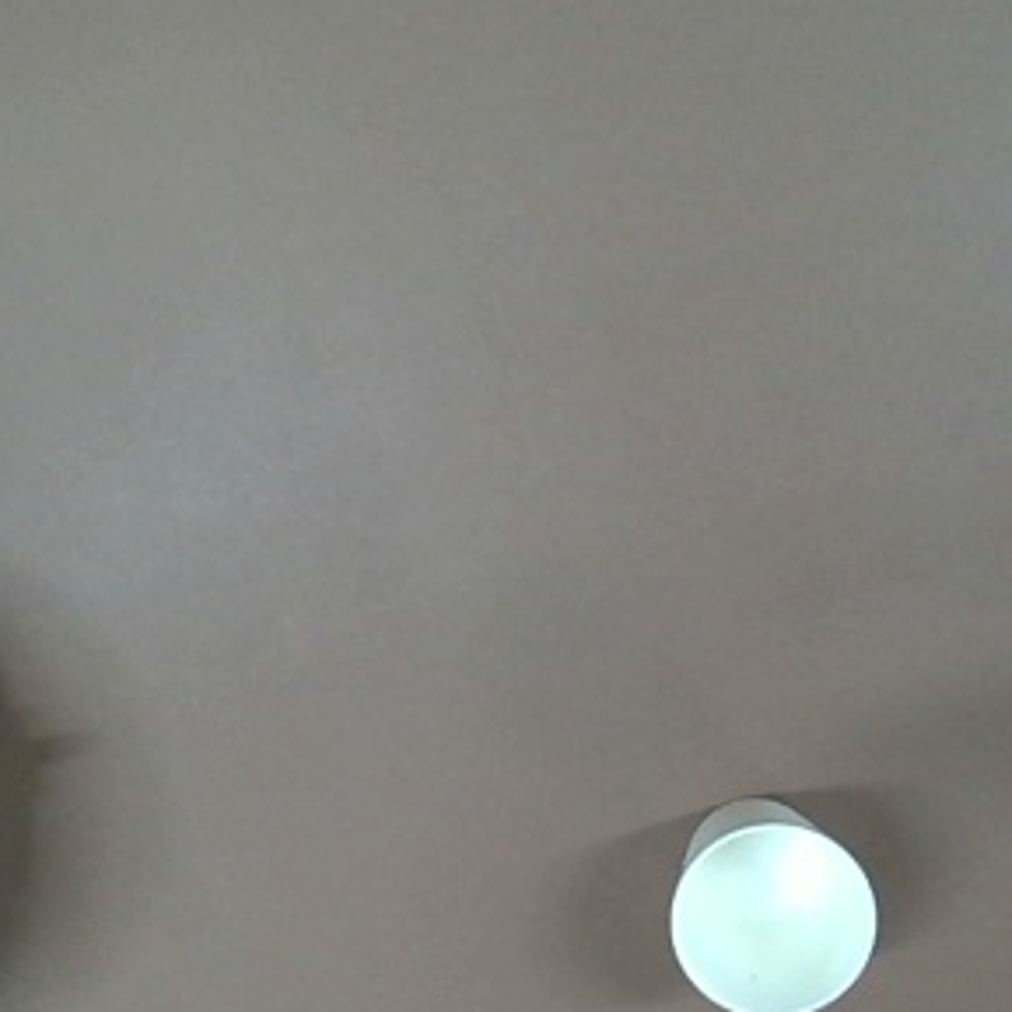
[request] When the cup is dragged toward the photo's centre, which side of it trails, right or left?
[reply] Right
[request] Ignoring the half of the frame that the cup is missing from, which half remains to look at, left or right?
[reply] Right
